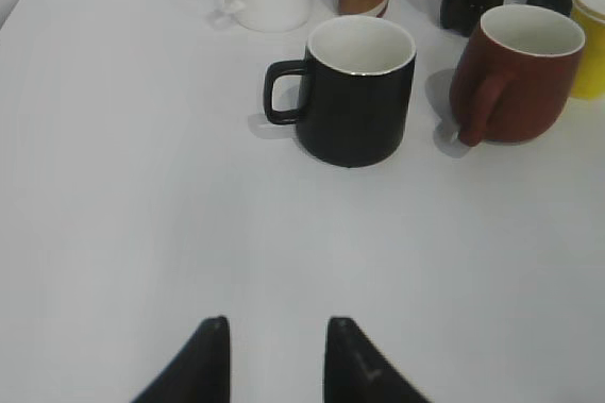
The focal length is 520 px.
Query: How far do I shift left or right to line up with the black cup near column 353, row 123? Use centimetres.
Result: right 6.0 centimetres
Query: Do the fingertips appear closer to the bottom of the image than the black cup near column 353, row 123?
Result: yes
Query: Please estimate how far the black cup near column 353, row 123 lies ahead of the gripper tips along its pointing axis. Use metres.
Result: about 0.279 metres
